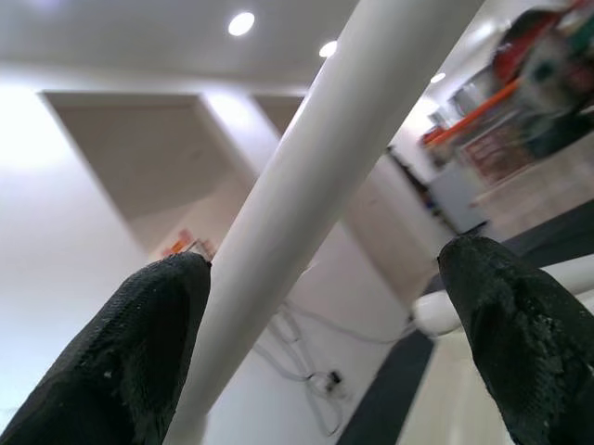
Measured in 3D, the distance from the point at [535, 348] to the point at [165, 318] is 7 centimeters.
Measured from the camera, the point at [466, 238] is 9 centimeters away.
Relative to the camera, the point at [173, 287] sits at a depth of 8 centimeters.
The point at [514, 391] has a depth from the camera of 7 centimeters.
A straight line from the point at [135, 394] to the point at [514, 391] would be 7 centimeters long.
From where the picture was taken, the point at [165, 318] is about 7 centimeters away.
